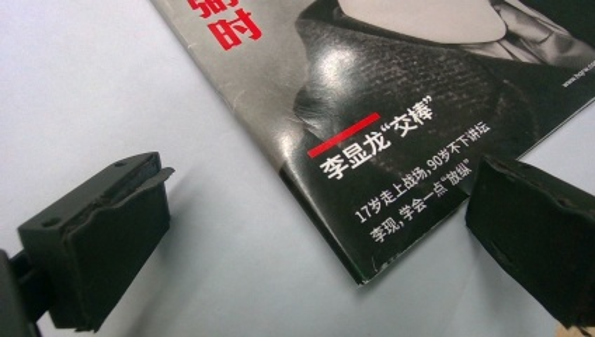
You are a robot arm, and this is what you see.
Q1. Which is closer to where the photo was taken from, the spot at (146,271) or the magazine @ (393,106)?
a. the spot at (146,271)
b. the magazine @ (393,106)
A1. a

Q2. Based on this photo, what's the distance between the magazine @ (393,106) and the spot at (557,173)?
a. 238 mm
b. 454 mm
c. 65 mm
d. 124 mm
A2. c

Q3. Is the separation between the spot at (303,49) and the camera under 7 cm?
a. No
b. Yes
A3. a

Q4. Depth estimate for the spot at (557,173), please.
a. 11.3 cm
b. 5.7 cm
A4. a

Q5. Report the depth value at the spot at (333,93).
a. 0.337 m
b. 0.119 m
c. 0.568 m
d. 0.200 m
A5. b

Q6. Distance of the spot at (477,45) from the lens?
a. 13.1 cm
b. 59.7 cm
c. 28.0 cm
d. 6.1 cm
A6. a

